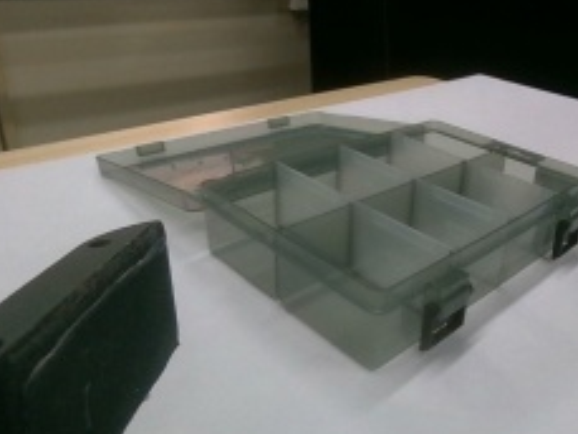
The distance from the camera to the point at (460,281) is 0.226 meters.
The point at (475,124) has a depth from the camera of 0.517 meters.
From where the picture was taken, the point at (420,152) is about 0.351 meters away.
The estimated depth of the point at (536,251) from the camera is 0.289 meters.
